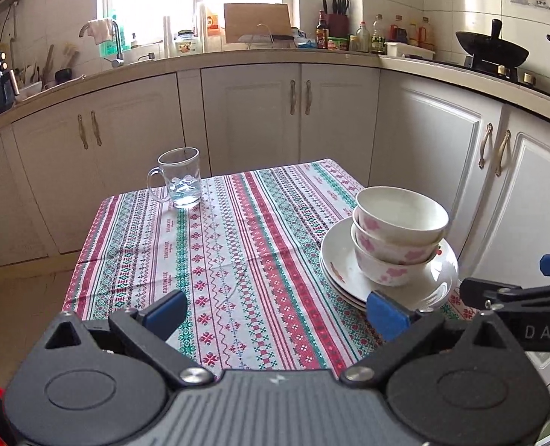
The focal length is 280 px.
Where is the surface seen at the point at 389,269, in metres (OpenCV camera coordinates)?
(0.121, 0.049, 0.277)

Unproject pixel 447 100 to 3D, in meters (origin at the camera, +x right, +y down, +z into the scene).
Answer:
(0.567, -0.408, 0.732)

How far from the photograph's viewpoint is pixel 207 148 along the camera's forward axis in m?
1.054

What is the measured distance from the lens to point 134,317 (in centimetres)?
9.8

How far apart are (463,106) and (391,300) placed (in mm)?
863

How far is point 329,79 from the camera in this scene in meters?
1.017

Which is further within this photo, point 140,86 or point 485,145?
point 140,86

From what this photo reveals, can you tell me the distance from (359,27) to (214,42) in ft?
2.404

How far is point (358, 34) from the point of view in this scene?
1.134 meters

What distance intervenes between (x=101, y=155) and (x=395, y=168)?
1216 millimetres

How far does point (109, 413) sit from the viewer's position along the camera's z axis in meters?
0.037

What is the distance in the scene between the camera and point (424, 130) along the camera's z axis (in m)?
0.890

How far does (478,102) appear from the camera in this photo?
611 mm

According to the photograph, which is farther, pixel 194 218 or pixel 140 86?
pixel 140 86

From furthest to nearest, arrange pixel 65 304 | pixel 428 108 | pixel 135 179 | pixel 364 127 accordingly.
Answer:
pixel 364 127
pixel 135 179
pixel 428 108
pixel 65 304

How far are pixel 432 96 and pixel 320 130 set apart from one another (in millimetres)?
499

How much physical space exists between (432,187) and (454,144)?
0.206 metres

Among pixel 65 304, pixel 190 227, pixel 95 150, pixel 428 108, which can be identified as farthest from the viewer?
pixel 95 150

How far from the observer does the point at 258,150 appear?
111.7 cm

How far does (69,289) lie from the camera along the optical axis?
0.342 meters

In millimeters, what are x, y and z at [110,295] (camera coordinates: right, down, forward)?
(-234, 102, 340)

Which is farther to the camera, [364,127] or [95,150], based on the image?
[364,127]

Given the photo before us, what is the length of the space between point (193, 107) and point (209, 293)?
32.39 inches
